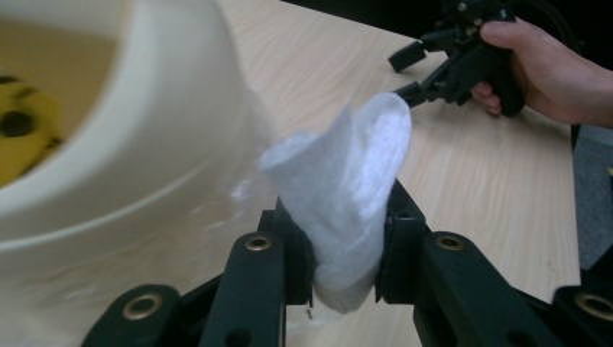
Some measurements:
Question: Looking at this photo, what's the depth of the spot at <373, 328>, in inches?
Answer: It's roughly 7.8 inches from the lens.

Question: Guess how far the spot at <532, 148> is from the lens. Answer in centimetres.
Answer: Somewhere near 31.8 centimetres.

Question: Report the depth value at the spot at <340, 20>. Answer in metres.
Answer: 0.484 metres or so.

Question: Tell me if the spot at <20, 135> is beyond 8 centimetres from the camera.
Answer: Yes

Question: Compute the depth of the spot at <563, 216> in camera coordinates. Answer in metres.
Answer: Roughly 0.265 metres.

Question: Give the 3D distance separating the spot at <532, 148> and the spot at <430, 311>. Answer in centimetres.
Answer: Just about 32.2 centimetres.

